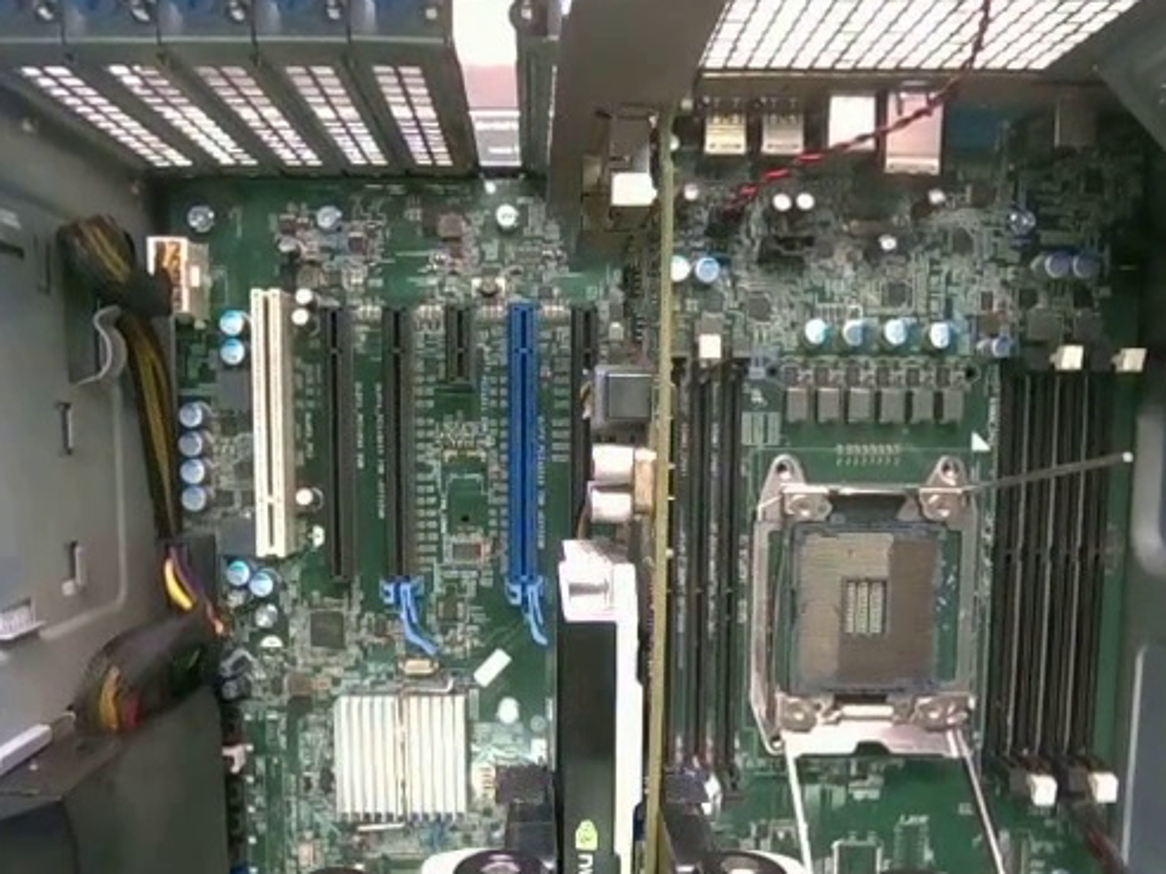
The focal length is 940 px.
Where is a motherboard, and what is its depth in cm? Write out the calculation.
Location: (406, 375)
Opposite edges: (183, 478), (1123, 519)
Size in pixels = sqrt((1123 - 183)**2 + (519 - 478)**2) = 941 px
Actual size ~ 31.7 cm
Depth = focal length * actual size / size in pixels = 940 * 31.7 / 941 = 31.7 cm
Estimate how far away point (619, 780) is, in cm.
12.6
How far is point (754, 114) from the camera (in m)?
0.289
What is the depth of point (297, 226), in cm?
30.6
